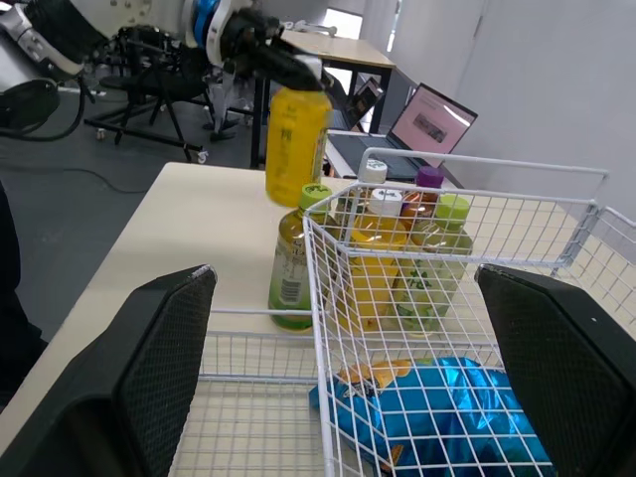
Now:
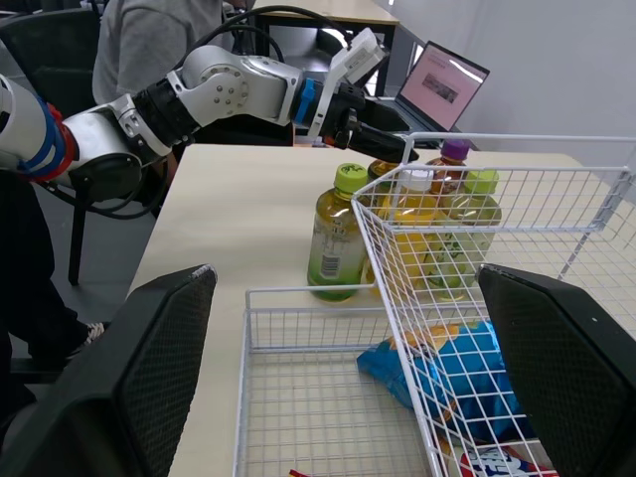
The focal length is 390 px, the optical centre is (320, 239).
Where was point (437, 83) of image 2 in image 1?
[427, 124]
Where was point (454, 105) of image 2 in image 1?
[442, 145]
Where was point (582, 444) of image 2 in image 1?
on the gripper
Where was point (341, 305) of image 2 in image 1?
[299, 334]
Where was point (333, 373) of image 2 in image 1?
[281, 407]
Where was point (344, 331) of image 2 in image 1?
[297, 362]
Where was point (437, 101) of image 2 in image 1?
[426, 140]
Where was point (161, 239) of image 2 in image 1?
[121, 254]
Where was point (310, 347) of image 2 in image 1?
[261, 377]
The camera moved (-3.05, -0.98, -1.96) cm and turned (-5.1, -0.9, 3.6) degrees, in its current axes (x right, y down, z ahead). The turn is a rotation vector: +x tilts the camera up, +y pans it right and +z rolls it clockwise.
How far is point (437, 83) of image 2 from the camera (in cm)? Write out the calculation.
Same point in image 1: (427, 124)
Lens distortion: small
Corrected for the turn = (427, 124) rotated by (5.1, 0.9, -3.6) degrees = (428, 78)
Disparity in x = 428 - 437 = -9 px, too small to triangulate
Estimated depth ≈ 108.4 cm
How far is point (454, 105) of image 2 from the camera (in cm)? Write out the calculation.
Same point in image 1: (442, 145)
Lens distortion: small
Corrected for the turn = (442, 145) rotated by (5.1, 0.9, -3.6) degrees = (445, 99)
Disparity in x = 445 - 454 = -9 px, too small to triangulate
Estimated depth ≈ 102.5 cm
